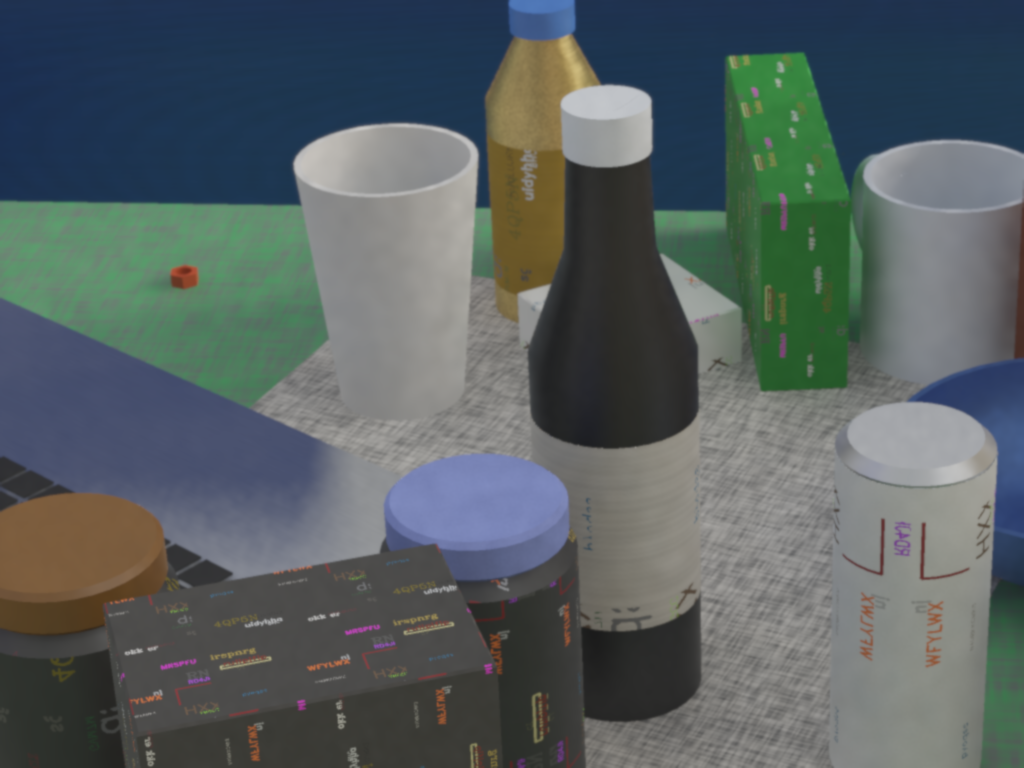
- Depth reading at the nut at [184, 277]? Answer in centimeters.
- 127.8 cm
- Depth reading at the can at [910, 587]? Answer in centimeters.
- 84.5 cm
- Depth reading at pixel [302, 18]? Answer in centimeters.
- 149.9 cm
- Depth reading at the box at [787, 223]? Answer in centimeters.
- 111.9 cm
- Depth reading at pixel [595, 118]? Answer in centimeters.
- 84.6 cm
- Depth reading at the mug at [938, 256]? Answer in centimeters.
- 112.7 cm
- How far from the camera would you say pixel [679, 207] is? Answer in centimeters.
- 152.5 cm
